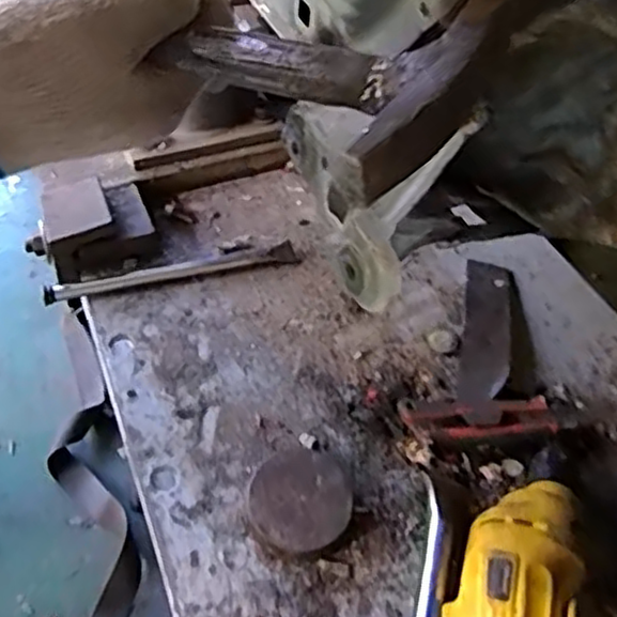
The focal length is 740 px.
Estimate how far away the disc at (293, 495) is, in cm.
58.6
